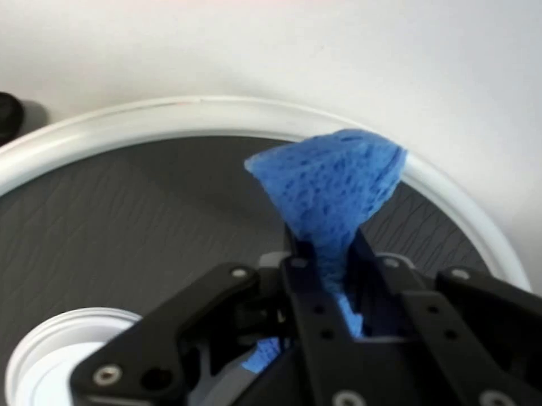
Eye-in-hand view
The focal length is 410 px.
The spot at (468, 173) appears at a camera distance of 11.0 in.
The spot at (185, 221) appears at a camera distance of 8.6 in.
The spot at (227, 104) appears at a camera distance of 8.4 in.
